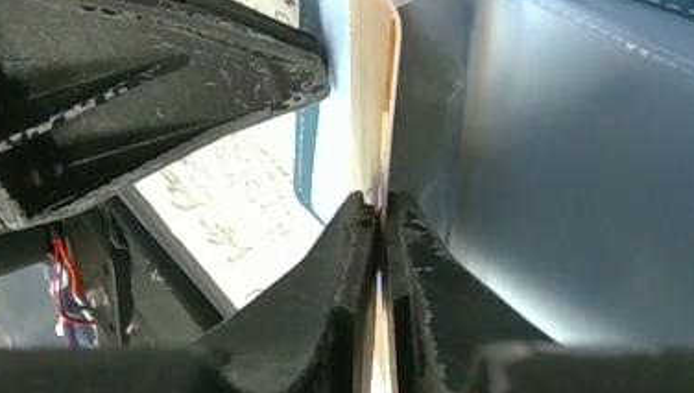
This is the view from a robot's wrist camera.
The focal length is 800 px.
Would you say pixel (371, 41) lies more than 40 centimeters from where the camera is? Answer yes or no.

No

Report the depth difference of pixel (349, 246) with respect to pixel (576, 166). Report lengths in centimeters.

-2.2 centimeters

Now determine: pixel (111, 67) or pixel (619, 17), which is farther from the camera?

Pixel (111, 67)

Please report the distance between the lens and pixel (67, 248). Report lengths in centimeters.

45.0 centimeters

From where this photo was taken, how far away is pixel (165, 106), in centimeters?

19.4 centimeters

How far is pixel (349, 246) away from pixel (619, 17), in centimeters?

5.4 centimeters

